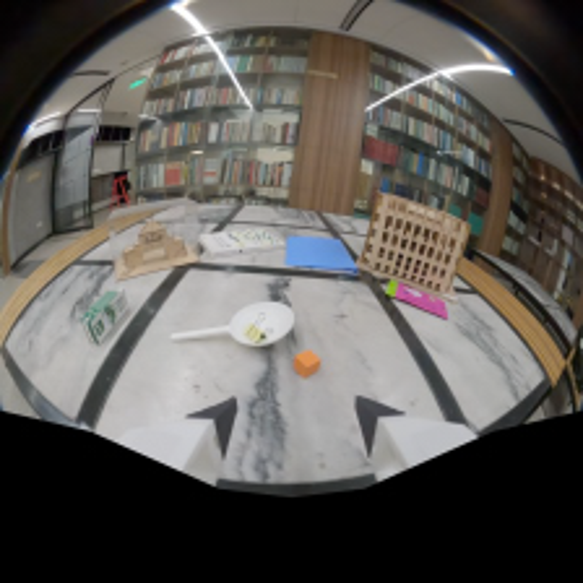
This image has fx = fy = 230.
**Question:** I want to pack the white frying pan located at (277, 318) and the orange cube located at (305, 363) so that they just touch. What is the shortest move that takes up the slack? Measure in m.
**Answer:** 0.04m

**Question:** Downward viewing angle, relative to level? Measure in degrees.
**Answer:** 29 deg

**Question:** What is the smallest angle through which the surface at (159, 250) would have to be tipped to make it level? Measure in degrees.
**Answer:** 85 deg

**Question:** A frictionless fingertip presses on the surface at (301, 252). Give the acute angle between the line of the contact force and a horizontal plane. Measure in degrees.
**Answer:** 87 deg

